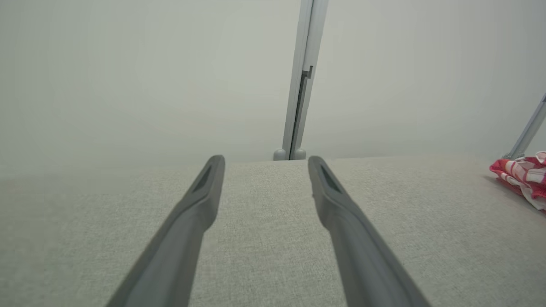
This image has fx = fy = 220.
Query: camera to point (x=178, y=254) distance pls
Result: 2.5 in
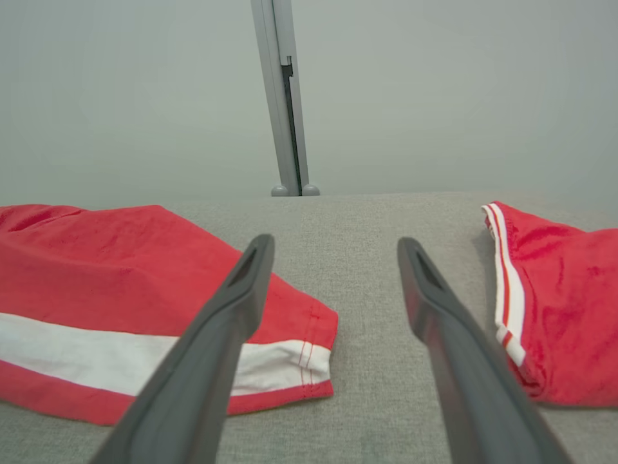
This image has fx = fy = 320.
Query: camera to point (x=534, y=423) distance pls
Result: 2.0 in
